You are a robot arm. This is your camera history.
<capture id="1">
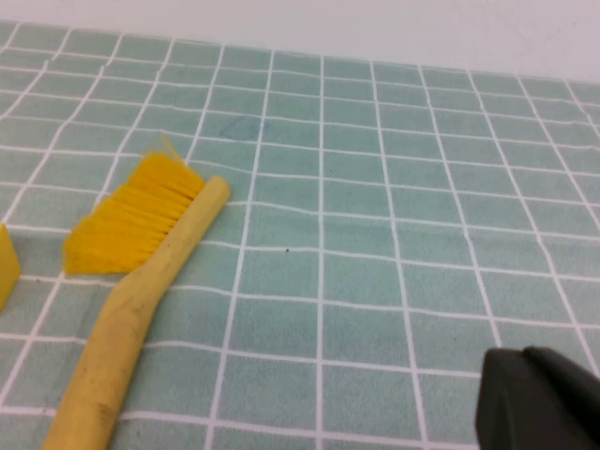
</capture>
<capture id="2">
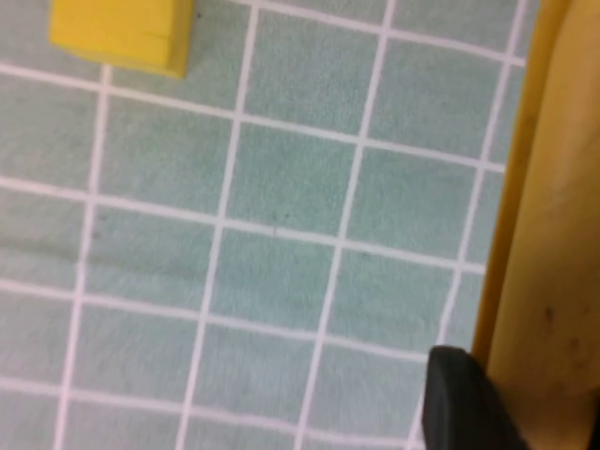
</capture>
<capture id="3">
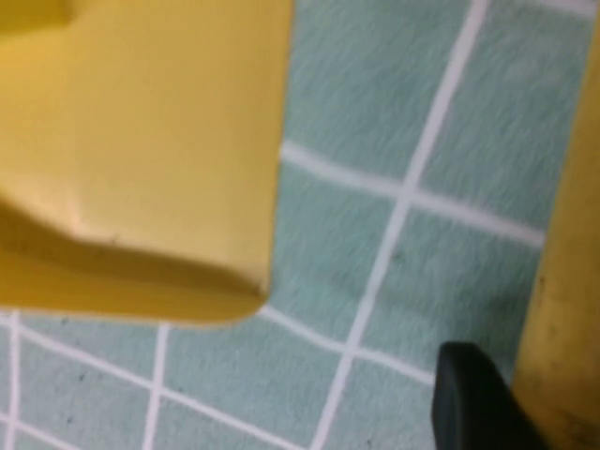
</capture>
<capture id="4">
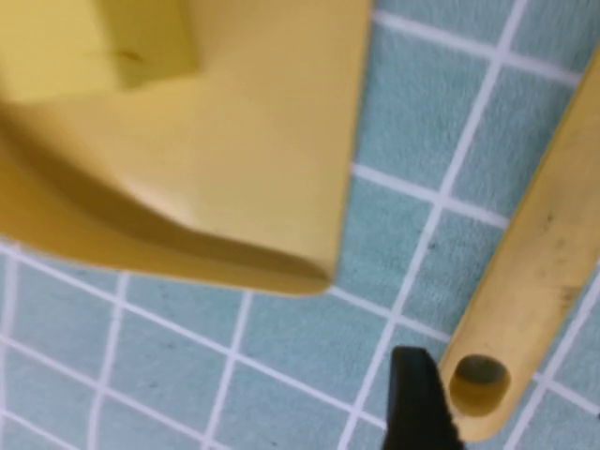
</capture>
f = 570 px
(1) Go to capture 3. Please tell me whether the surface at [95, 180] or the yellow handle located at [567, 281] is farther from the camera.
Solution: the surface at [95, 180]
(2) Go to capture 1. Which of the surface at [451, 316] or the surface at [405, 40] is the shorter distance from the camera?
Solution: the surface at [451, 316]
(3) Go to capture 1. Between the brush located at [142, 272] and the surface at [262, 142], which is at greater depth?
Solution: the surface at [262, 142]
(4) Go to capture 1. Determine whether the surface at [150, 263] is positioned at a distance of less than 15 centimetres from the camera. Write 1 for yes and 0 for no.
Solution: 0
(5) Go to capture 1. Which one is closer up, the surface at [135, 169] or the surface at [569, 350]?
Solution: the surface at [569, 350]
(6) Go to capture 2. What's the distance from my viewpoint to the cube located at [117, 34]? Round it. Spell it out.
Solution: seventeen centimetres
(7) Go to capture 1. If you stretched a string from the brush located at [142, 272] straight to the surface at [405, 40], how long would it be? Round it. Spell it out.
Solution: thirty-nine centimetres
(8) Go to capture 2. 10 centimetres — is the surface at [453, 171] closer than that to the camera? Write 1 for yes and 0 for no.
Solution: 0
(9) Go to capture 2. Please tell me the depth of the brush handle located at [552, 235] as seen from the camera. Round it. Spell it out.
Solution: ten centimetres
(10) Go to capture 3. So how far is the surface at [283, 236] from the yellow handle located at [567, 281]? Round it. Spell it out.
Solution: six centimetres
